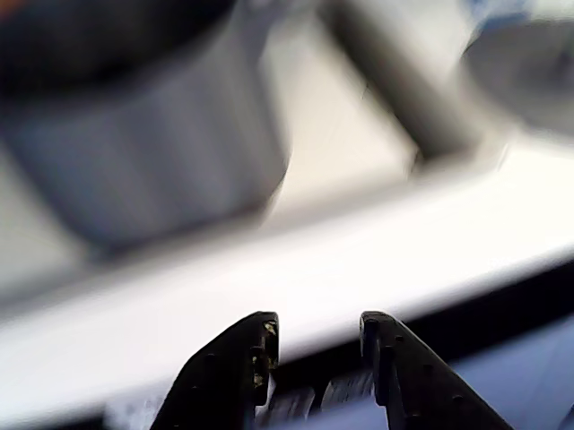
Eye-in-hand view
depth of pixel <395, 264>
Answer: roughly 26.4cm
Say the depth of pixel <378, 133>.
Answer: roughly 31.4cm
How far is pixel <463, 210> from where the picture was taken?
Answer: roughly 27.7cm
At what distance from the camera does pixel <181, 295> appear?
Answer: roughly 26.4cm
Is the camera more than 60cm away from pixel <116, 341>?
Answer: nope
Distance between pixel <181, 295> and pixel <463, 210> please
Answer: roughly 13.7cm
